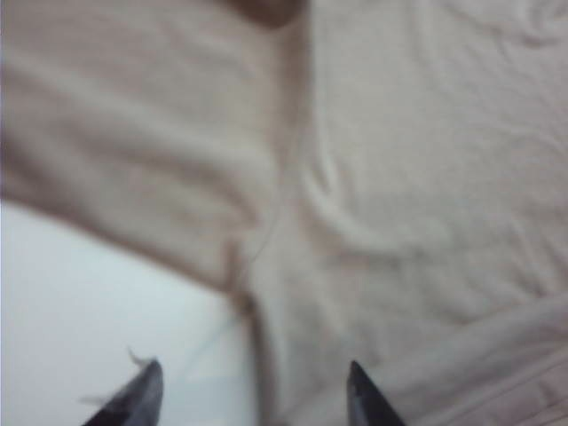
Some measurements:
How far are point x=363, y=327 and point x=11, y=238 from each other? I need it in centimetres. Roughly is fine. 17
Depth check: which is nearer the camera, point x=11, y=238 or point x=112, y=15? point x=11, y=238
How far does point x=363, y=327 lie from the point of view of this shot? I need it in centimetres. Roughly is fine. 22
Given 30 cm, is point x=47, y=224 nearer the camera than that? (yes/no) Yes
Less than 44 cm between the lens and point x=142, y=184? (yes/no) Yes
Less than 12 cm between the lens and point x=356, y=81? (yes/no) No
Along the viewing direction, how far away is point x=180, y=19? I need it in centimetres. Roughly is fine. 23
